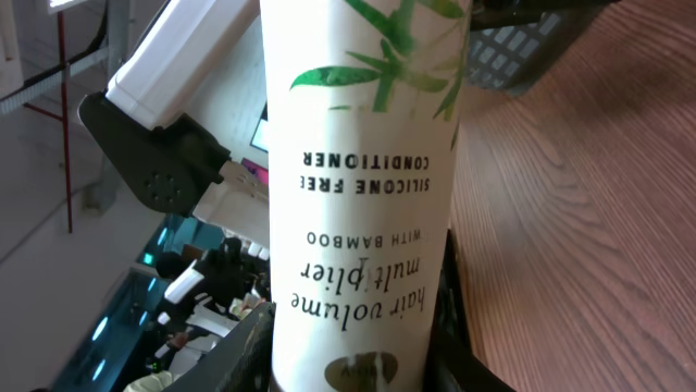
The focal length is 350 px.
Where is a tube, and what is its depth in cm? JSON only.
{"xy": [365, 56], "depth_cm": 6.1}
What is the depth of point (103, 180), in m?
4.198
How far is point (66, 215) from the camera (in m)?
3.914
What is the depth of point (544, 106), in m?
0.497
